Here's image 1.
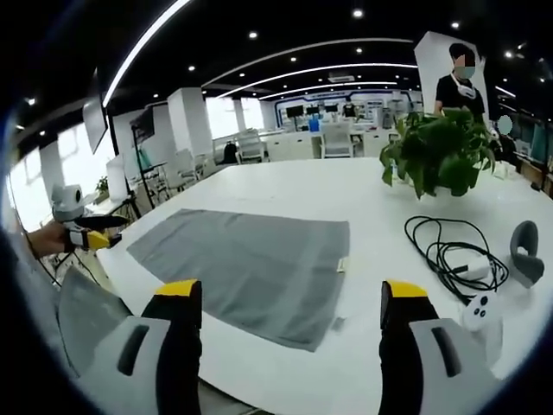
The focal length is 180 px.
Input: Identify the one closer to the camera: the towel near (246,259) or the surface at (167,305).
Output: The surface at (167,305) is nearer.
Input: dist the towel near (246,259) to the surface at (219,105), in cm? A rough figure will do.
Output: Just about 641 centimeters.
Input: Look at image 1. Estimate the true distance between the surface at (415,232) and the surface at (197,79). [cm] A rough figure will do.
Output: Close to 536 centimeters.
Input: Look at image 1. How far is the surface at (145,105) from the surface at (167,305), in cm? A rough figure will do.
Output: Roughly 598 centimeters.
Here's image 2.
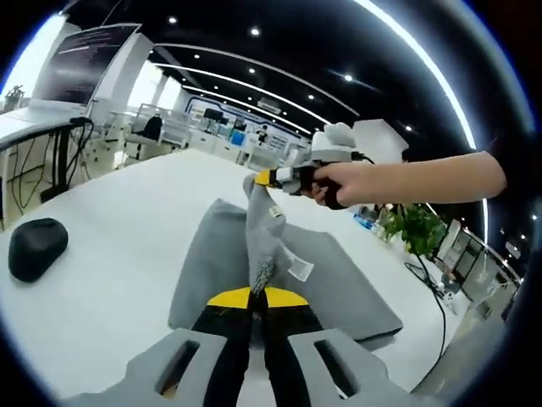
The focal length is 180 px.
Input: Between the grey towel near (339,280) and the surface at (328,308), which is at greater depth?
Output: Looks like the grey towel near (339,280).
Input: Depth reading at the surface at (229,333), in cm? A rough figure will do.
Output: Depth: 6 centimeters.
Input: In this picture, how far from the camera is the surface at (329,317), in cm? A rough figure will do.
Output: The depth is 20 centimeters.
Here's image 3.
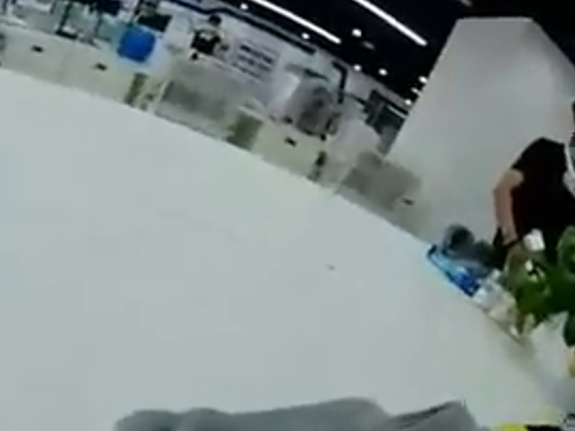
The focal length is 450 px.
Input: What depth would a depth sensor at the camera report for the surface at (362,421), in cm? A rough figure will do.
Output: About 20 centimeters from the camera.
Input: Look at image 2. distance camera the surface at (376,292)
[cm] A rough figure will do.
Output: That's 30 centimeters.
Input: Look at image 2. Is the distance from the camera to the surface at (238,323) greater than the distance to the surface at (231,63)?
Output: no
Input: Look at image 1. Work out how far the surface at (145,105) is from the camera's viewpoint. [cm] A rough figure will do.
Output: About 354 centimeters from the camera.
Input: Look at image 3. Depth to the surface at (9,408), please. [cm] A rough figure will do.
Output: Roughly 14 centimeters.
